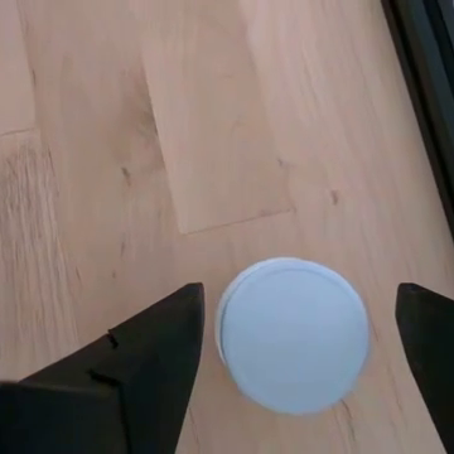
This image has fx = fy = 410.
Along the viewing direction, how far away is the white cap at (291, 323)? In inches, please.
3.8 in.

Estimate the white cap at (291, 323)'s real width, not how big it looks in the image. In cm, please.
3.6 cm.

